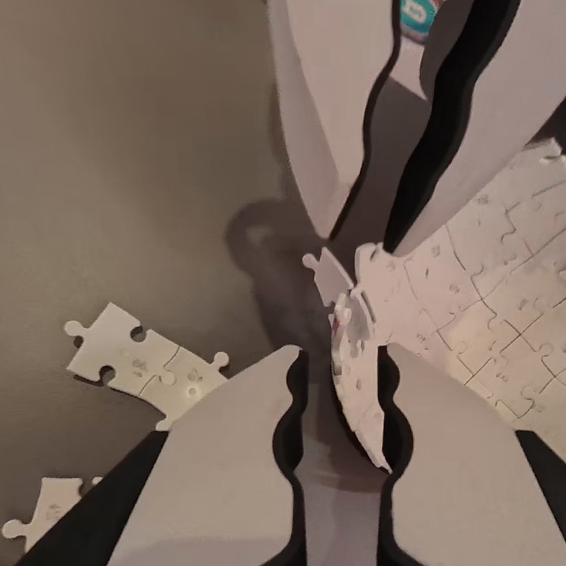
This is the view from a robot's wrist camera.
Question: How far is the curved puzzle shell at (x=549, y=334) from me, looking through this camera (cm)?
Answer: 19.0 centimeters

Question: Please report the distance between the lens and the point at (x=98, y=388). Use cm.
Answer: 18.0 centimeters

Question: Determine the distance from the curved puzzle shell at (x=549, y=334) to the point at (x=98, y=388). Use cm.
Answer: 18.1 centimeters

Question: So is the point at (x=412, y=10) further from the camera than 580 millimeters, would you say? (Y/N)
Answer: N

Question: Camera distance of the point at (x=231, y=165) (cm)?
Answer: 22.4 centimeters

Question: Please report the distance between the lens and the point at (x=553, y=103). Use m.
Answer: 0.108 meters

